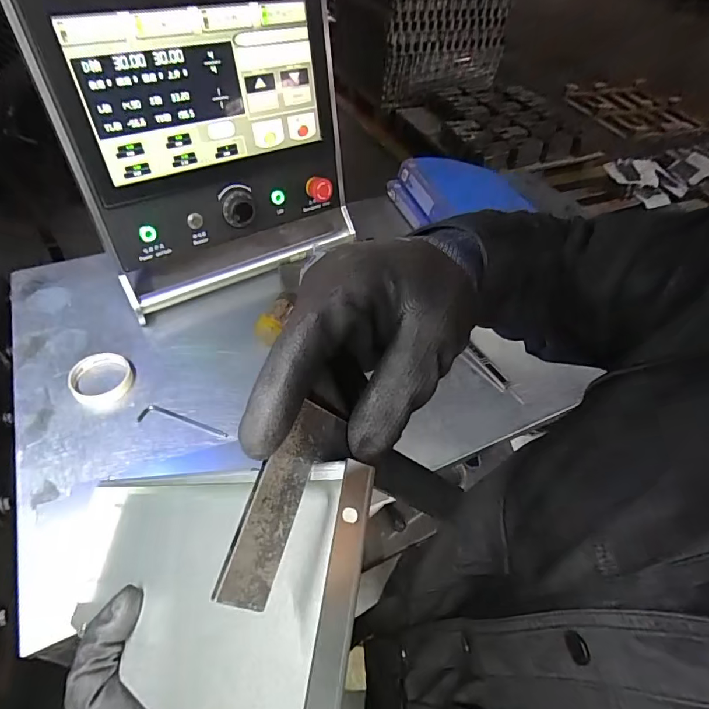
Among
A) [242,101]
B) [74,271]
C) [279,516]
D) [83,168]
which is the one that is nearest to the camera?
[279,516]

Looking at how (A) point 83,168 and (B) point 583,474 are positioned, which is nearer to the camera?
(B) point 583,474

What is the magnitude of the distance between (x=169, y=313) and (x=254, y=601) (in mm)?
685

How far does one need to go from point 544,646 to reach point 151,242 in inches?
28.13

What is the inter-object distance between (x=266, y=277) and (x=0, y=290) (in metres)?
0.511

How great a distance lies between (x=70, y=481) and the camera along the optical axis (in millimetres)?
580

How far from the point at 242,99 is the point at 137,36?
6.12 inches

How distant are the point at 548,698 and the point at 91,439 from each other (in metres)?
0.600

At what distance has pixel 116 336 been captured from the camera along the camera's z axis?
2.434 feet

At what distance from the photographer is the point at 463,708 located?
0.317 meters

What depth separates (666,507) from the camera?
221 mm

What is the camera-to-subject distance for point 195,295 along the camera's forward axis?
787 millimetres

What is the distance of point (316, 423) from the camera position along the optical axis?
19.6 cm

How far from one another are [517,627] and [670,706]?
96 mm

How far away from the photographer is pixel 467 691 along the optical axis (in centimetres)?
31.8

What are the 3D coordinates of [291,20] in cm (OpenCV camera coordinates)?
(-9.5, -50.4, 68.6)

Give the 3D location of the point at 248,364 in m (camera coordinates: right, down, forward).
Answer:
(-0.170, 0.015, 0.729)

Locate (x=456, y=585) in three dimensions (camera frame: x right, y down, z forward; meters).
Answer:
(0.086, 0.195, 0.383)

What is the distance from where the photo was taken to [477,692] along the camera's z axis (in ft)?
1.009

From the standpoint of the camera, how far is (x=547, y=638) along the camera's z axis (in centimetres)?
25.5

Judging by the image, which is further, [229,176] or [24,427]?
[229,176]

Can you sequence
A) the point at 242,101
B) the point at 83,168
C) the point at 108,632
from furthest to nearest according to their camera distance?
1. the point at 242,101
2. the point at 83,168
3. the point at 108,632
